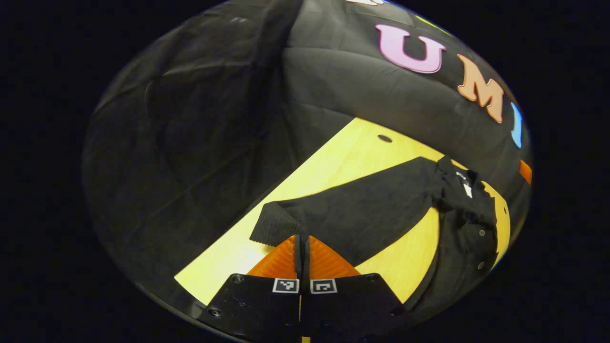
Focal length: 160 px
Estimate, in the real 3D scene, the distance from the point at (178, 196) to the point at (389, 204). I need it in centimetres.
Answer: 49.2 cm
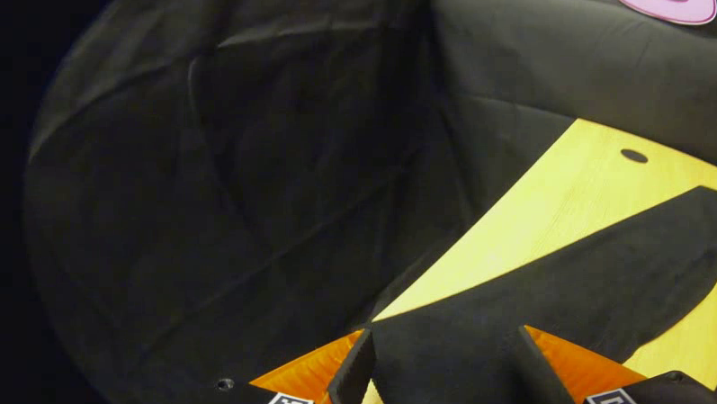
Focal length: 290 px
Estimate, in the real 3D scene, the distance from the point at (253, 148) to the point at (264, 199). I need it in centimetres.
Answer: 8.5 cm
